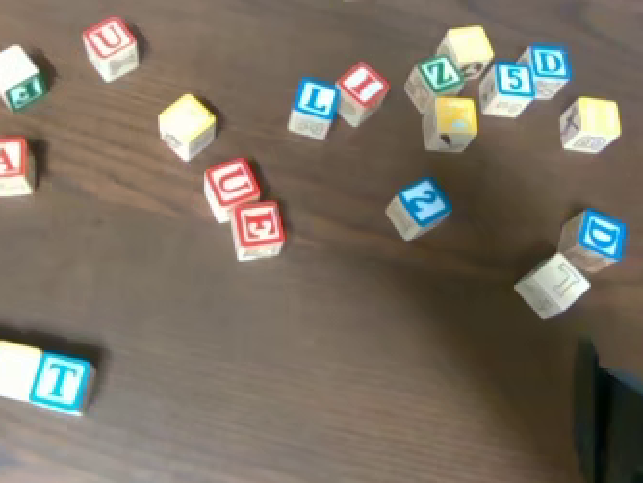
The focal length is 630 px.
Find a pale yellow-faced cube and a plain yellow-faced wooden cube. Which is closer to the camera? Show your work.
Pale yellow-faced cube: pixel (591, 116), depth ≈ 47.5 cm
Plain yellow-faced wooden cube: pixel (14, 360), depth ≈ 37.4 cm
Comparison: 37.4 < 47.5
Closer: plain yellow-faced wooden cube
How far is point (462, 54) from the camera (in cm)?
48.6
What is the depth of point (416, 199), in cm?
43.6
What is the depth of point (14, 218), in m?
0.440
